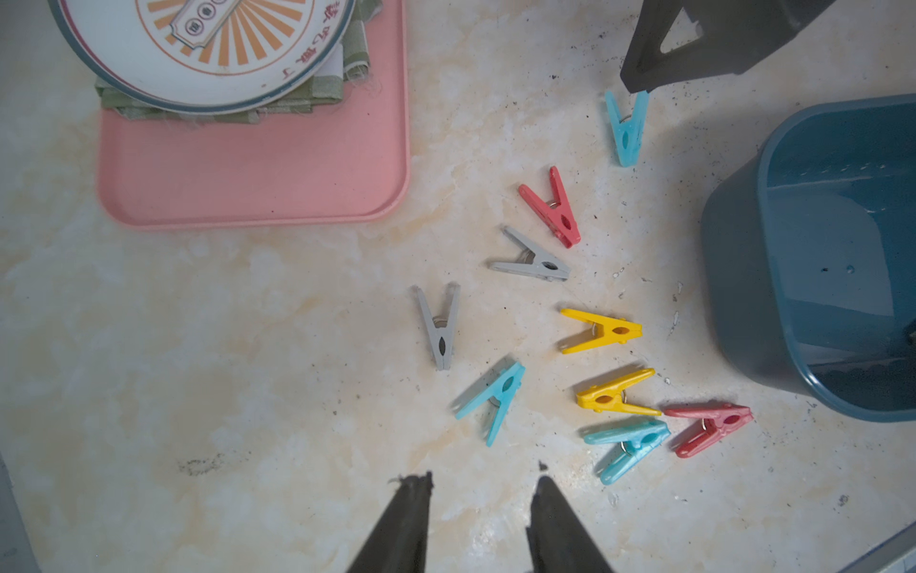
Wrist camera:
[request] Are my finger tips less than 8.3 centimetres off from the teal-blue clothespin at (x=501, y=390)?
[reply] no
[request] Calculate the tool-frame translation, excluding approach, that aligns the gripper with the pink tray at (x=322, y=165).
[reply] left 10.7 centimetres, then up 6.5 centimetres
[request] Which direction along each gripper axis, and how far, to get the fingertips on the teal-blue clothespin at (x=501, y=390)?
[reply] right 2.2 centimetres, then down 5.8 centimetres, then forward 10.3 centimetres
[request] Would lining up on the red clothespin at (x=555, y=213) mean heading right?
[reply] yes
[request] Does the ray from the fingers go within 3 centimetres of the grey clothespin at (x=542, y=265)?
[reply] no
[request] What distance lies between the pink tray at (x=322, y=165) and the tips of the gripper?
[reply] 22.8 centimetres
